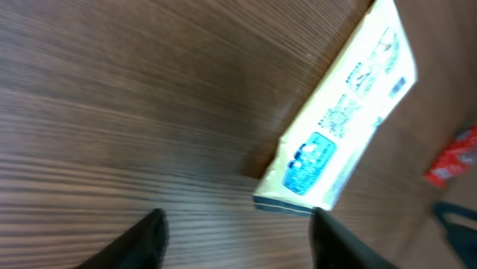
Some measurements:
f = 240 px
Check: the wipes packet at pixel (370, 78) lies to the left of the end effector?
no
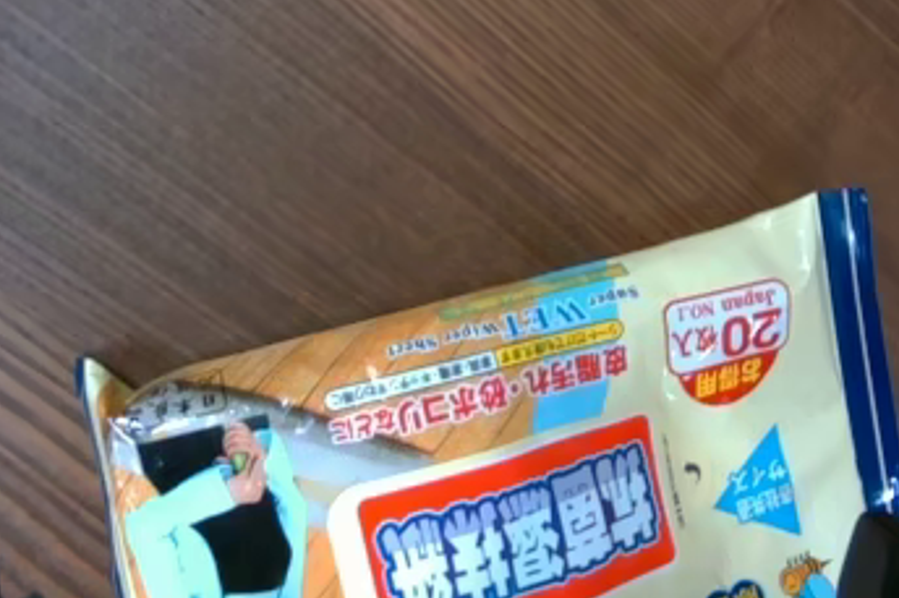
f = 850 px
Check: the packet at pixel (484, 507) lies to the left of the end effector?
no
